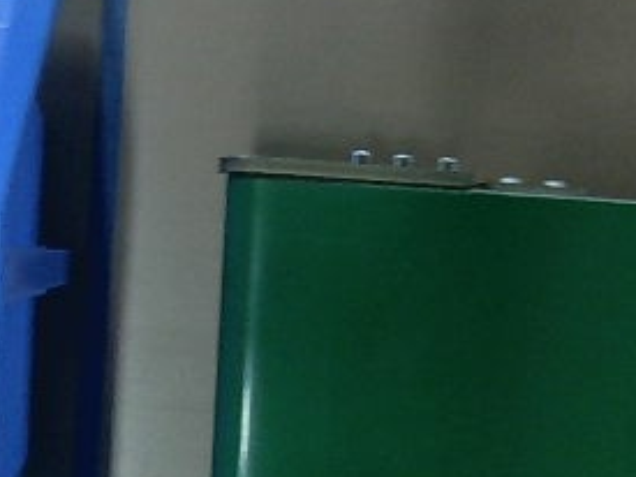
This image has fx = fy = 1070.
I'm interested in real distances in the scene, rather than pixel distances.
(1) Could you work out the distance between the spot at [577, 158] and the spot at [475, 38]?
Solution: Roughly 6.1 cm.
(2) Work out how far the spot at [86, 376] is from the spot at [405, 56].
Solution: Roughly 17.6 cm.
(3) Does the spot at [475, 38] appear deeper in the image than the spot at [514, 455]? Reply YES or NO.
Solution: YES.
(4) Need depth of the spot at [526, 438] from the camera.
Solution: Roughly 36.3 cm.
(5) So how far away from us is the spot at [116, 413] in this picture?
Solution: Roughly 41.7 cm.
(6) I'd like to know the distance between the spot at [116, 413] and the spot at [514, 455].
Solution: Roughly 15.5 cm.
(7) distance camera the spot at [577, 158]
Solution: Roughly 43.4 cm.
